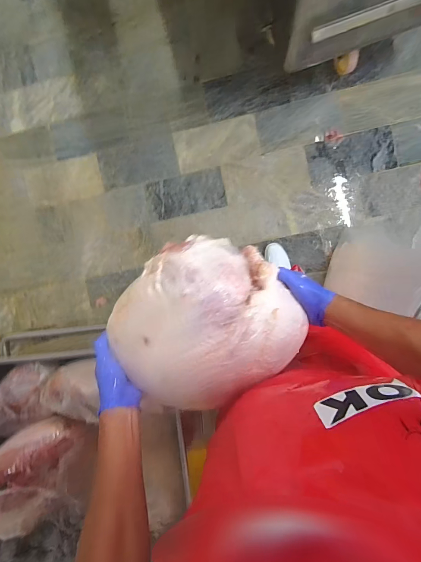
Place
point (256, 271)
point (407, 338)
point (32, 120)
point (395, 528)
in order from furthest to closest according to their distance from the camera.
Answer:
point (32, 120)
point (256, 271)
point (407, 338)
point (395, 528)

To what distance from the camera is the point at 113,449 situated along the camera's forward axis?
1.424ft

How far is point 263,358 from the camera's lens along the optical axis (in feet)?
1.621

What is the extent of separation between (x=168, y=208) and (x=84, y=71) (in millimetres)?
766

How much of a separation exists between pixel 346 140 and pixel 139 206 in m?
1.016

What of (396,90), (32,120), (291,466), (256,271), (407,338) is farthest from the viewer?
(32,120)

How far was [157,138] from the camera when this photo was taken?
55.90 inches

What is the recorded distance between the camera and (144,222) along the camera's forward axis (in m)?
1.451

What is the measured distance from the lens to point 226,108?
1391mm

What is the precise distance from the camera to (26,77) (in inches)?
56.22

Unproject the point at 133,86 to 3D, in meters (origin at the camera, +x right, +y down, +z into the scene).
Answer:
(-0.366, -0.931, 1.398)

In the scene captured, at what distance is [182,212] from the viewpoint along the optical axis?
56.87 inches

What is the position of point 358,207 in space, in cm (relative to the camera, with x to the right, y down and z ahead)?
(68.3, -33.8, 135.3)

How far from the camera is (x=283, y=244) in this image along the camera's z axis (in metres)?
1.407

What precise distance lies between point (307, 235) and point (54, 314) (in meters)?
1.355

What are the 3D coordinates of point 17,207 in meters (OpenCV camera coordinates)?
(-0.997, -0.378, 1.511)

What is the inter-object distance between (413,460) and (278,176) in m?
1.365

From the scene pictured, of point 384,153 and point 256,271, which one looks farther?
point 384,153

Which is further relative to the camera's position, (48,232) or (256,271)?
(48,232)

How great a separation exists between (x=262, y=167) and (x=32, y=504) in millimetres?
1509

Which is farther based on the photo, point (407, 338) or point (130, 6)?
point (130, 6)

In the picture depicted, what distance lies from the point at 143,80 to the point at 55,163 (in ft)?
1.925

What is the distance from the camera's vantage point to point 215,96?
1382 millimetres
